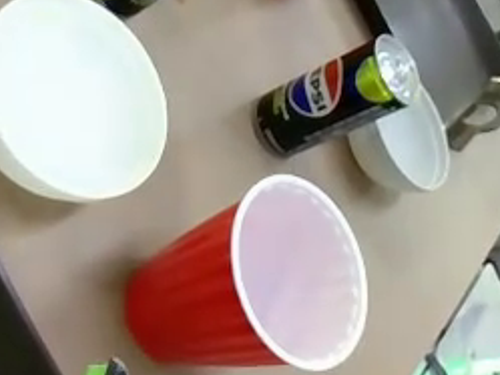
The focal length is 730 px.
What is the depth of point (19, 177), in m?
0.317
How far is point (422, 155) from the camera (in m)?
0.635
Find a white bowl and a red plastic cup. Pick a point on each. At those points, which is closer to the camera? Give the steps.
White bowl: pixel (69, 111), depth ≈ 34.6 cm
Red plastic cup: pixel (278, 243), depth ≈ 38.8 cm
Depths: 34.6 < 38.8
Closer to the camera: white bowl
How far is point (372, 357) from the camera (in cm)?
52.4
